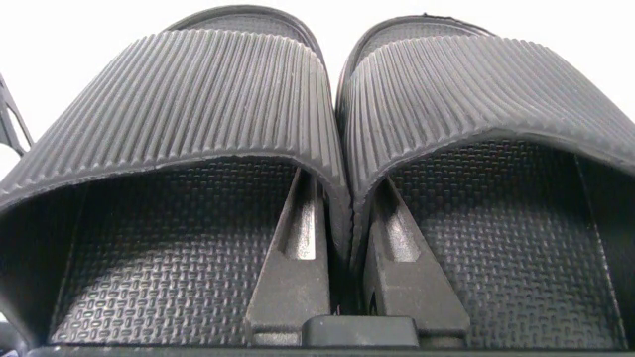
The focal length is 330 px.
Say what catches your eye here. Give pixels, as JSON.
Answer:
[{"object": "black slippers", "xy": [228, 99]}]

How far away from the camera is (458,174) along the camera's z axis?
0.382 ft
